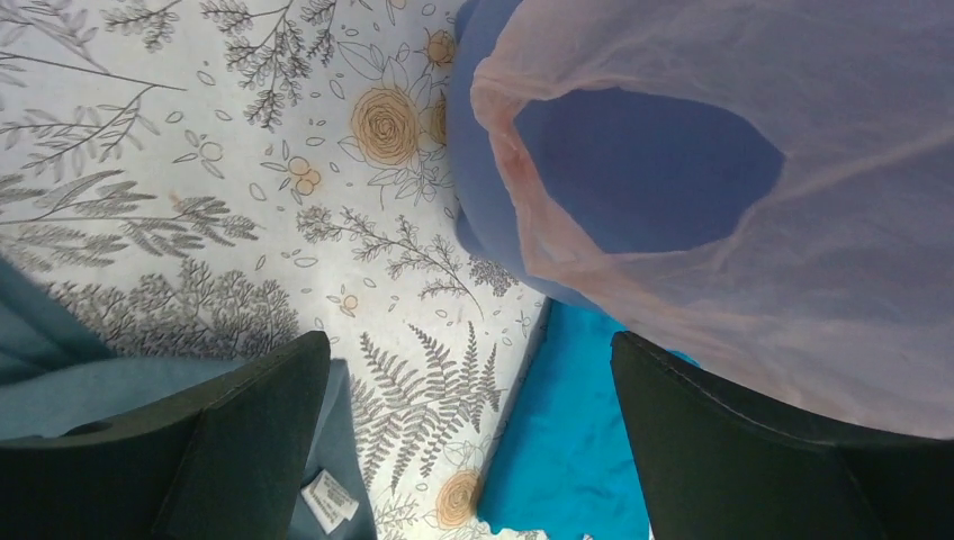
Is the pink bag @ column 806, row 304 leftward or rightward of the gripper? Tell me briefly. Relative to my fingers, the pink bag @ column 806, row 304 is on my right.
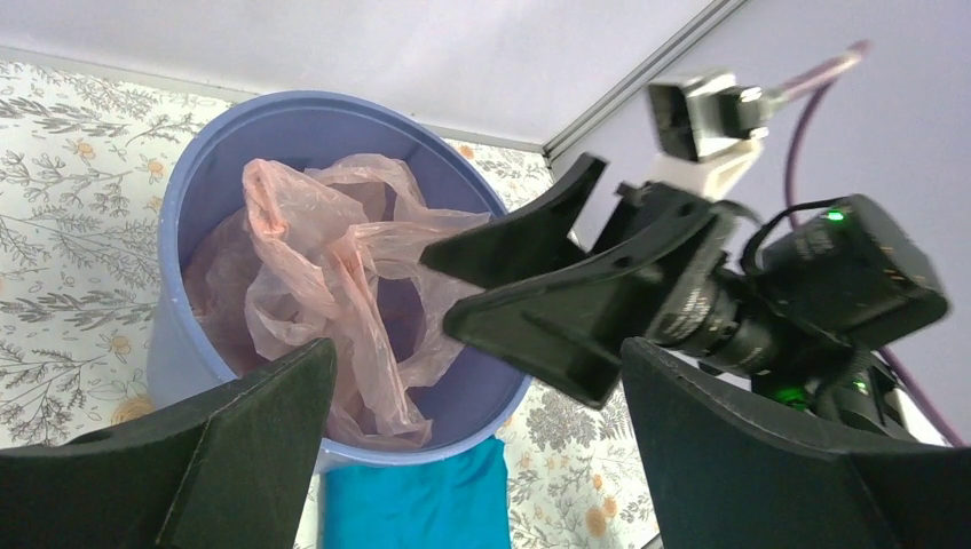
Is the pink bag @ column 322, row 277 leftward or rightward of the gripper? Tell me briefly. Relative to my fingers, the pink bag @ column 322, row 277 is on my left.
